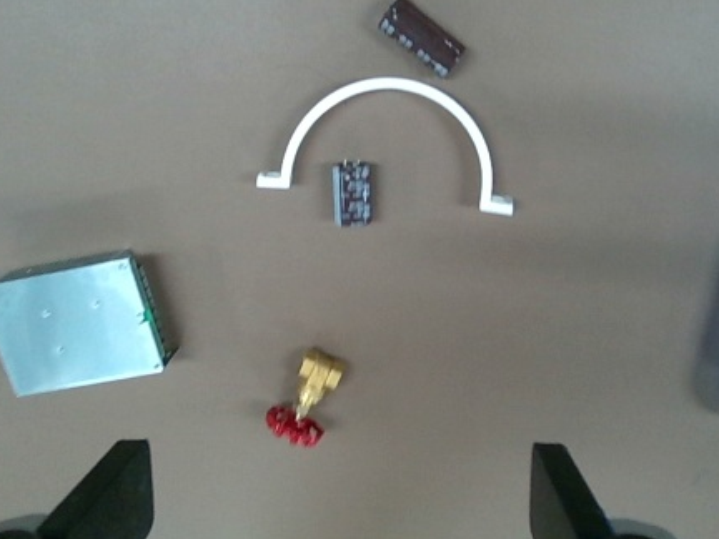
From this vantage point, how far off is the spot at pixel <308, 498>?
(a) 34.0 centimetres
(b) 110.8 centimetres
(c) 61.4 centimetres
(c)

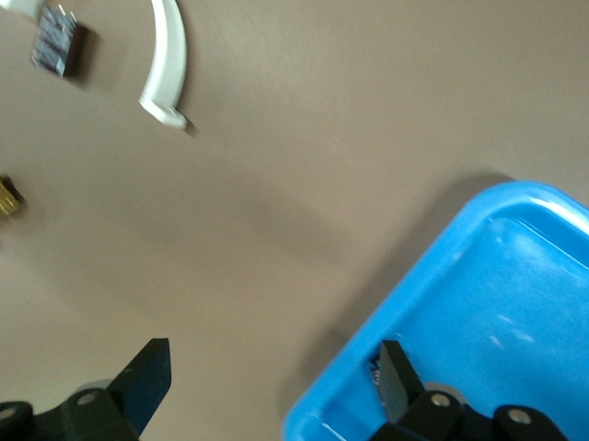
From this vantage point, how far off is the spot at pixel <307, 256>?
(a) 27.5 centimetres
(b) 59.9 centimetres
(a)

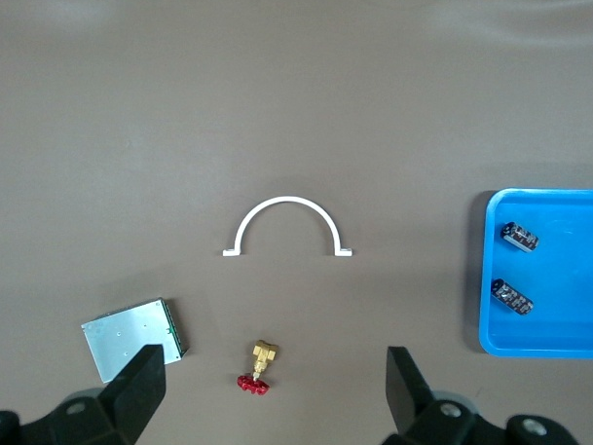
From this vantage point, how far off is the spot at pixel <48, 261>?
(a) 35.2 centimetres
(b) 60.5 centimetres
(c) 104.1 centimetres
(b)

